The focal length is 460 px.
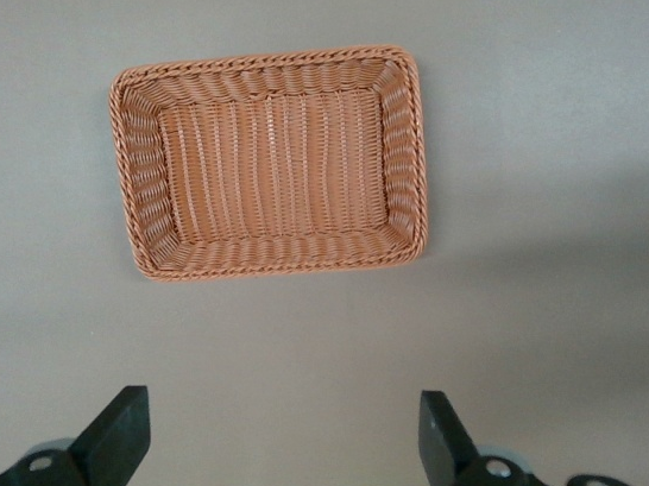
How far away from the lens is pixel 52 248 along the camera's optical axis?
593mm

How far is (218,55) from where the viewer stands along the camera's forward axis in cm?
55.3

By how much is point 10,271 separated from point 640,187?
2.704 ft

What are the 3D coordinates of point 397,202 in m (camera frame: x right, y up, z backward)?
(0.088, 0.049, -0.562)

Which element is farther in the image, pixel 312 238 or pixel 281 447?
pixel 281 447

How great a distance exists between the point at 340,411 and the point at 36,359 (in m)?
0.424

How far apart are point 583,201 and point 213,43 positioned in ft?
1.647

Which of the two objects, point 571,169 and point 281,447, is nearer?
point 571,169

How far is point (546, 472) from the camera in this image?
654 mm

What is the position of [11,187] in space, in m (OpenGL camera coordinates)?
(-0.403, 0.072, -0.578)

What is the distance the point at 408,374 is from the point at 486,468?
0.543 meters

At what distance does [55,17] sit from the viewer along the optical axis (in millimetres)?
544

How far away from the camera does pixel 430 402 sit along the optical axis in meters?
0.141

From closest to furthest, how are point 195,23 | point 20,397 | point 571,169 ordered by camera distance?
point 195,23
point 571,169
point 20,397

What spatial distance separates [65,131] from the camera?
56.7 centimetres

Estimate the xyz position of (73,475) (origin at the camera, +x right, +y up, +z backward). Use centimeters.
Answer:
(-5.5, -5.1, -9.9)

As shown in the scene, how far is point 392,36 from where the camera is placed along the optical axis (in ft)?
1.811

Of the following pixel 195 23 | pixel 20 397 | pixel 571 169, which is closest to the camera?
pixel 195 23

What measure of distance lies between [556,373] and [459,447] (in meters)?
0.598

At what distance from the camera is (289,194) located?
580 millimetres

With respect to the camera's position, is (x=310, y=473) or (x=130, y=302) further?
(x=310, y=473)

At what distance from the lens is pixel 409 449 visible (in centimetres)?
64.7

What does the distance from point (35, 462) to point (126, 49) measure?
56.0cm
